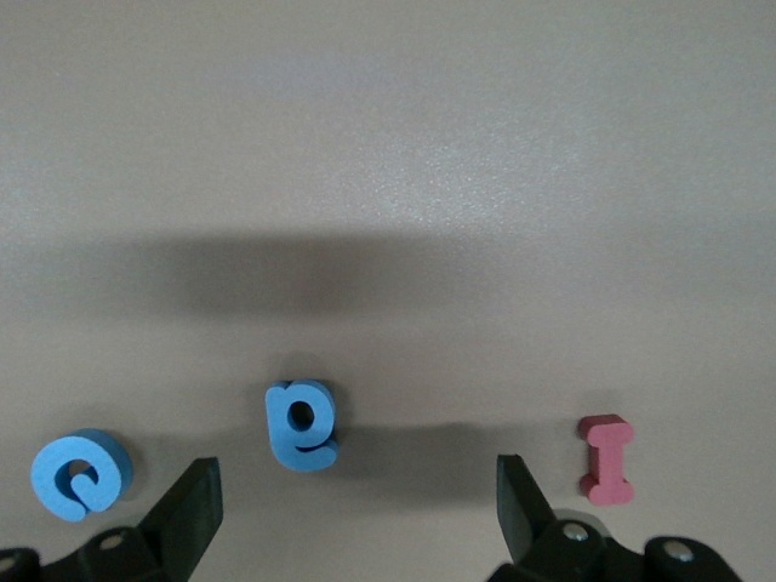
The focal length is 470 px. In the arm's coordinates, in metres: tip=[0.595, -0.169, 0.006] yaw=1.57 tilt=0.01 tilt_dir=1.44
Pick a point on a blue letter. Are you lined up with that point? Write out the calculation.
Blue letter: at (300, 406)
Where the gripper would land: (361, 448)
Gap right in the image ≈ -0.022 m
Gap up in the image ≈ 0.017 m
Image right, in the arm's axes = (cos(yaw), sin(yaw)) = (cos(1.57), sin(1.57)) = (0.001, 1.000)
Image up, in the arm's axes = (-sin(yaw), cos(yaw)) = (-1.000, 0.001)
Move = gap right × image right + gap up × image up = -0.022 × (0.001, 1.000) + 0.017 × (-1.000, 0.001) = (-0.017, -0.022) m
Target = tip + move = (0.595, -0.169) + (-0.017, -0.022) = (0.578, -0.191) m
Length of the move = √((-0.017)² + (-0.022)²) = 0.028 m
Lined up (within 0.02 m)? 0.028 ≥ 0.02, so no
